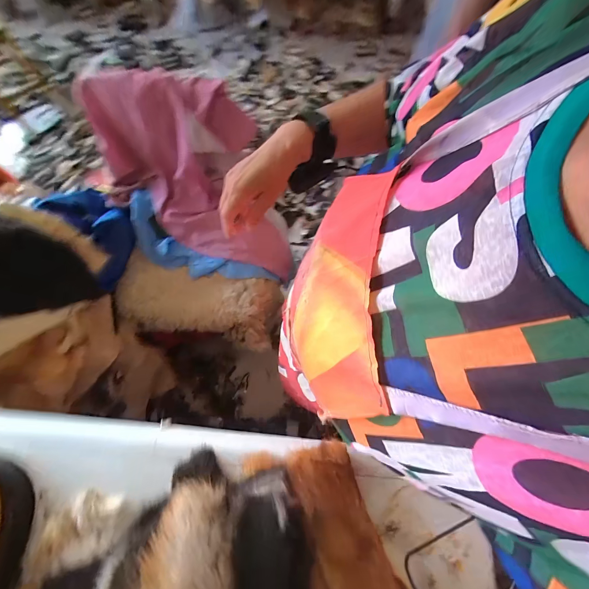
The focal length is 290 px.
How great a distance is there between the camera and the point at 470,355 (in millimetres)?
164

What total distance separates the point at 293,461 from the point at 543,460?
0.45 metres

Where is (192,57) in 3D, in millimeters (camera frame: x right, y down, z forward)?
(-651, -1510, 1833)

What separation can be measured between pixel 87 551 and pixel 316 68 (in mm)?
2971

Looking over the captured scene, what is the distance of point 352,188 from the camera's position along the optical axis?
267 mm

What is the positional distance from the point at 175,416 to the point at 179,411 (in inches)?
0.94

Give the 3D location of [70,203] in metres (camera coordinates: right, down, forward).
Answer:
(-0.638, -0.259, 0.819)

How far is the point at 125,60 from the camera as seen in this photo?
1863 mm

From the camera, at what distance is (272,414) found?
1269 millimetres

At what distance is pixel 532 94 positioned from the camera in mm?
152

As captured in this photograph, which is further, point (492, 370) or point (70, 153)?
point (70, 153)

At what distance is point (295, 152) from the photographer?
1.196ft

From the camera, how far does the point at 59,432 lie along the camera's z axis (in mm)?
548

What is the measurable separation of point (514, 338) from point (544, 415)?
0.04 m

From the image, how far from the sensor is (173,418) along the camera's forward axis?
3.781ft

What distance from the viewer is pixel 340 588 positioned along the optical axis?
441mm

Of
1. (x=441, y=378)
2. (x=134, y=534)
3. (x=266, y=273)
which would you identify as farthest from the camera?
(x=266, y=273)

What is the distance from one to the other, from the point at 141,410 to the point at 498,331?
1.16 meters

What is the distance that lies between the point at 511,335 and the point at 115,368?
1060mm

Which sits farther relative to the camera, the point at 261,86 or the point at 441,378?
the point at 261,86

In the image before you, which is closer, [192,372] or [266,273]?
[266,273]

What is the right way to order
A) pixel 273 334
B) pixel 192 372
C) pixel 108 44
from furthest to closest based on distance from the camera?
pixel 108 44 > pixel 273 334 > pixel 192 372

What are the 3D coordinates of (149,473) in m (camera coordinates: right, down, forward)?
(-0.256, 0.317, 0.508)
